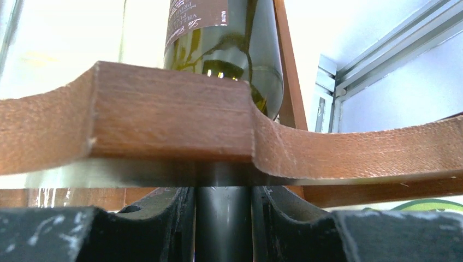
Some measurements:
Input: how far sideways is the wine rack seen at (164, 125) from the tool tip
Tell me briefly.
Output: Roughly 0.7 centimeters to the left.
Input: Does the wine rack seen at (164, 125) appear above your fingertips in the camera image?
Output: Yes.
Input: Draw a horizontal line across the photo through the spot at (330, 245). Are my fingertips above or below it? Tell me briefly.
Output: In the photo, the fingertips are above the spot at (330, 245).
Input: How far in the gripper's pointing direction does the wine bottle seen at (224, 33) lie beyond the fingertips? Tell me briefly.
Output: 1.8 centimeters in the pointing direction.
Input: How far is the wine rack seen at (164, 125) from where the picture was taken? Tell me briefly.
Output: 3.7 centimeters.
